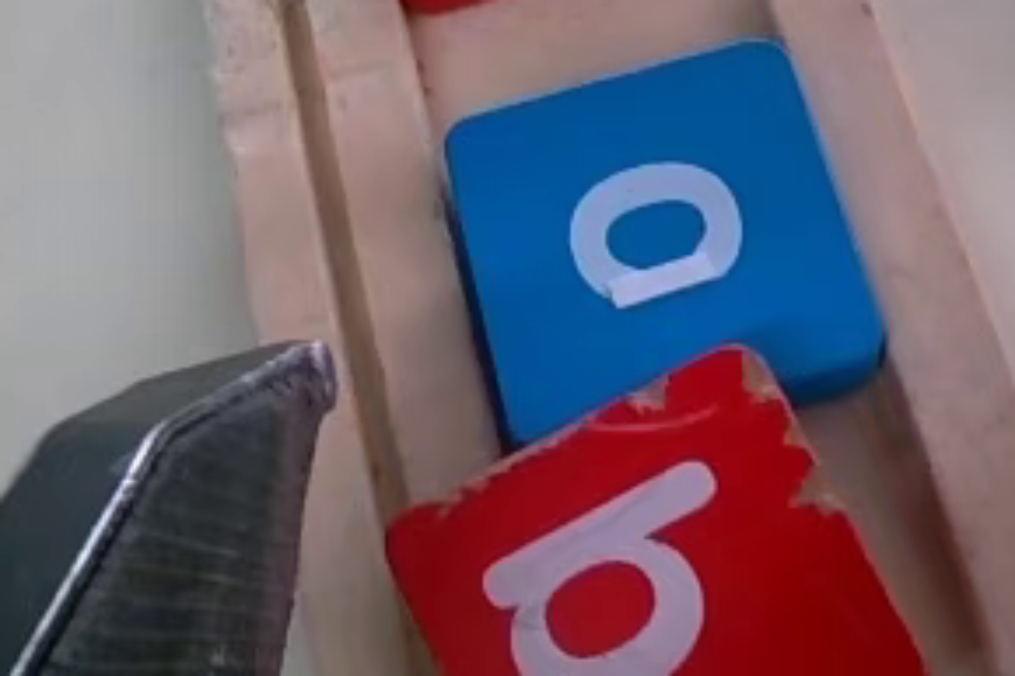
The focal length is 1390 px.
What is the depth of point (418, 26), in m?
0.134
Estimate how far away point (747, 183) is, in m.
0.119
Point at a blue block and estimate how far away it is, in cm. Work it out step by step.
Position in the image: (649, 215)
Edge pixels: (475, 298), (837, 205)
Size in the image = sqrt((837 - 475)^2 + (298 - 205)^2) = 374 px
True size ≈ 3.2 cm
Depth = focal length * true size / size in the image = 1390 * 3.2 / 374 = 11.9 cm
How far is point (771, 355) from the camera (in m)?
0.113
